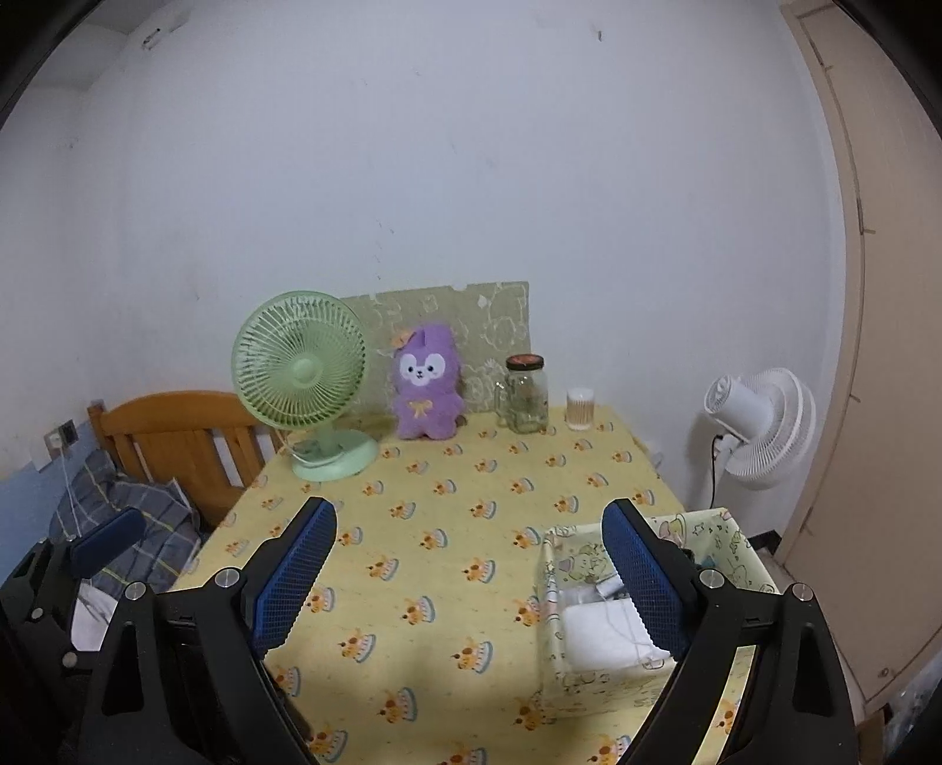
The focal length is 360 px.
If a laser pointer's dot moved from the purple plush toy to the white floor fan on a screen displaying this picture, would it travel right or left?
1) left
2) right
2
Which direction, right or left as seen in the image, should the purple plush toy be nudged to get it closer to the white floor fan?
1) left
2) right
2
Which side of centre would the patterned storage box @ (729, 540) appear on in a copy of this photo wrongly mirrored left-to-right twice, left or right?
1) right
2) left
1
